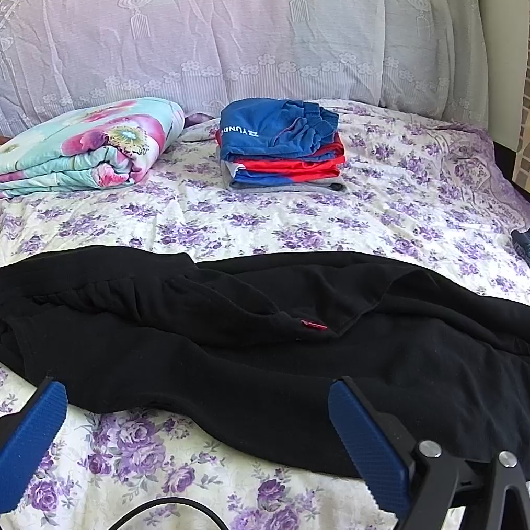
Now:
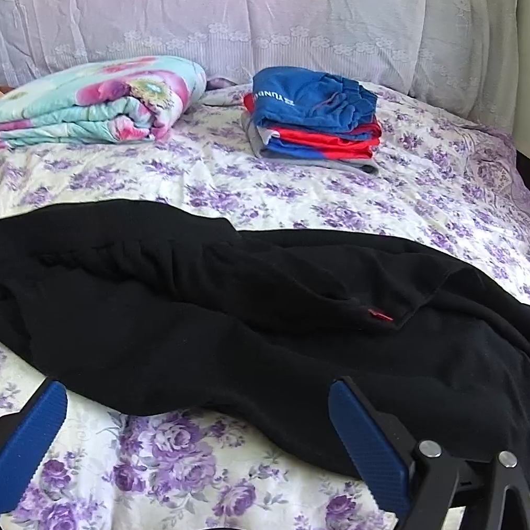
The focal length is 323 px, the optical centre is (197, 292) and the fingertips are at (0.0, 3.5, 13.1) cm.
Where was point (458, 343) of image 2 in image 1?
[404, 343]
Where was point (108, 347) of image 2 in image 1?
[83, 364]
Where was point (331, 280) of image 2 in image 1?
[262, 299]
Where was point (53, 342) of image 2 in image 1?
[41, 362]
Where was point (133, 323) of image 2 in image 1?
[103, 346]
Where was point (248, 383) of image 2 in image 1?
[193, 389]
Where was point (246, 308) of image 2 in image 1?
[195, 328]
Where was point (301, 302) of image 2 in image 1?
[238, 321]
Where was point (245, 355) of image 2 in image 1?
[192, 366]
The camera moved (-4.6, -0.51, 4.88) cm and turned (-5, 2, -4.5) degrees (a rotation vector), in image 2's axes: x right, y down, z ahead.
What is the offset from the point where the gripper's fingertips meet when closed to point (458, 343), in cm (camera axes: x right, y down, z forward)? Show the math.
Match in image 1: (404, 343)
Lens distortion: too large to triangulate
Depth ≈ 20.2 cm
Right of the camera ≈ 21.9 cm
Down from the camera ≈ 4.2 cm
From the fingertips = (right, down, depth) - fingertips = (21.9, 4.2, 20.2) - (0.0, 3.5, 13.1) = (21.9, 0.7, 7.1) cm
Would the fingertips close on that exact spot? no
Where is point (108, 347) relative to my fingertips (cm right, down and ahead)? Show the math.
Match in image 1: (83, 364)
Lens distortion: too large to triangulate
Depth ≈ 18.0 cm
Right of the camera ≈ -5.1 cm
Down from the camera ≈ 3.2 cm
From the fingertips = (right, down, depth) - fingertips = (-5.1, 3.2, 18.0) - (0.0, 3.5, 13.1) = (-5.1, -0.3, 4.9) cm
Would the fingertips close on that exact spot? no
